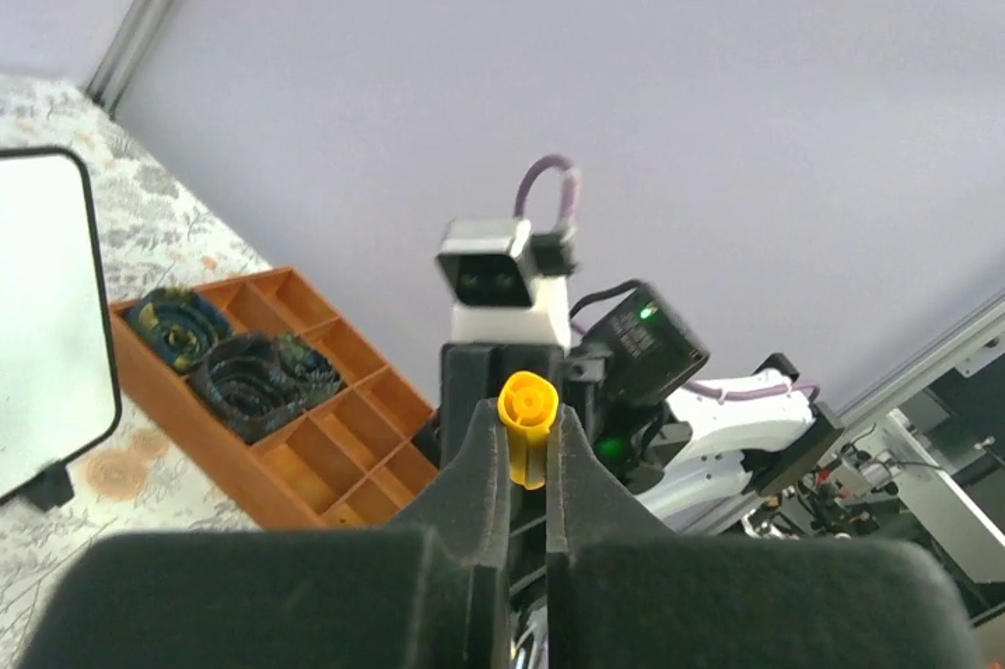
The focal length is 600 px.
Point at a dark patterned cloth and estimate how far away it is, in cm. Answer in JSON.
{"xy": [179, 325], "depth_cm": 53.9}
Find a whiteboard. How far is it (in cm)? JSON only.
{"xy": [31, 375], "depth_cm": 37.4}
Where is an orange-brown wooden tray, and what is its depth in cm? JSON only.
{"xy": [336, 472], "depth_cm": 59.2}
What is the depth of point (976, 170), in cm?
69.7
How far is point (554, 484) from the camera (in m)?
0.093
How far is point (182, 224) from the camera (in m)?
0.724
